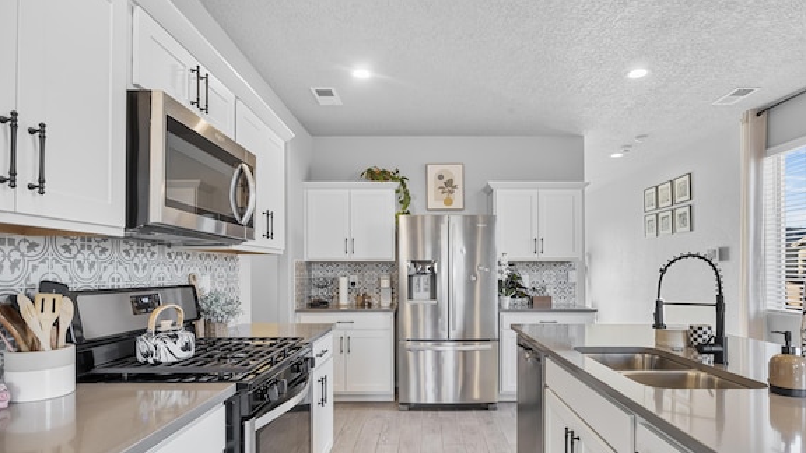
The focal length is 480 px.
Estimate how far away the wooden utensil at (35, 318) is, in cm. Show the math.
Edge pixels: (38, 294), (37, 349)
Actual span: about 15.0 cm
Span in the image = sqrt((38 - 37)^2 + (349 - 294)^2) = 55 px
Distance = focal length * actual span / span in the image = 480 * 15.0 / 55 = 130.9 cm
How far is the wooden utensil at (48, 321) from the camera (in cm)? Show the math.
Edge pixels: (48, 293), (48, 349)
Actual span: about 15.8 cm
Span in the image = 349 - 293 = 56 px
Distance = focal length * actual span / span in the image = 480 * 15.8 / 56 = 135.4 cm
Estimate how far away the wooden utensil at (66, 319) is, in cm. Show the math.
Edge pixels: (66, 296), (64, 346)
Actual span: about 14.5 cm
Span in the image = sqrt((66 - 64)^2 + (346 - 296)^2) = 50 px
Distance = focal length * actual span / span in the image = 480 * 14.5 / 50 = 139.2 cm
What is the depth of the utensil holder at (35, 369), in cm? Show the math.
Edge pixels: (3, 373), (75, 373)
Actual span: about 18.9 cm
Span in the image = 75 - 3 = 72 px
Distance = focal length * actual span / span in the image = 480 * 18.9 / 72 = 126.0 cm
